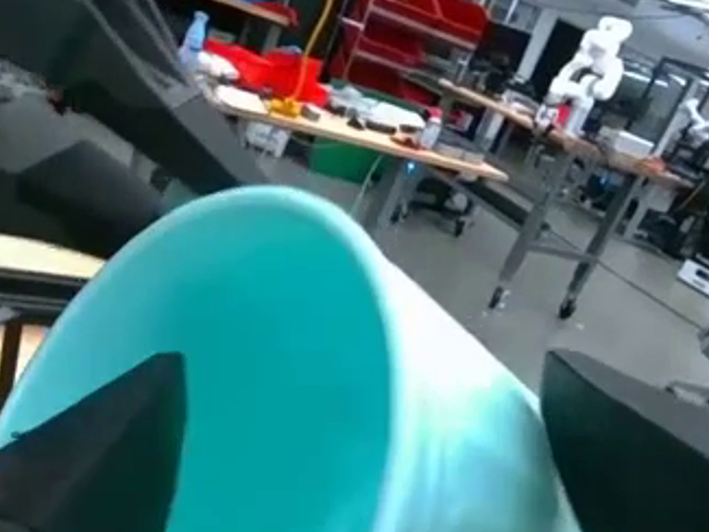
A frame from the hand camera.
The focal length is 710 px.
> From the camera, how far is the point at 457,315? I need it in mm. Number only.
3314
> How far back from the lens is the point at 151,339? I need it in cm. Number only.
12.1
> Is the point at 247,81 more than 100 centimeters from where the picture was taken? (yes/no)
Yes
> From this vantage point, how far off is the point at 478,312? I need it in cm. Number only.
345.3
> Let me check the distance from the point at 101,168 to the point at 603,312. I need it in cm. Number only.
433.7
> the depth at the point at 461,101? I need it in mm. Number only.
4151
